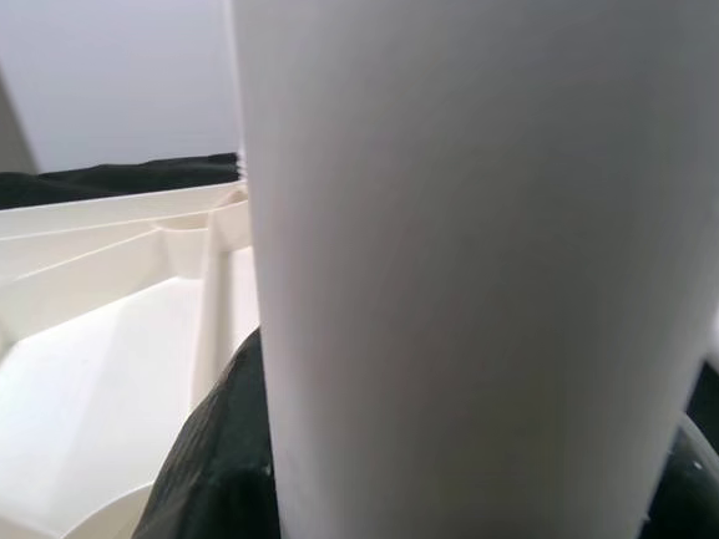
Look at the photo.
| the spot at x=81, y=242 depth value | 0.288 metres |
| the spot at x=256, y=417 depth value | 0.064 metres |
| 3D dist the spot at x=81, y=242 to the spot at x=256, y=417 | 0.269 metres |
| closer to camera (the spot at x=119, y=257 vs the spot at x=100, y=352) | the spot at x=100, y=352 |
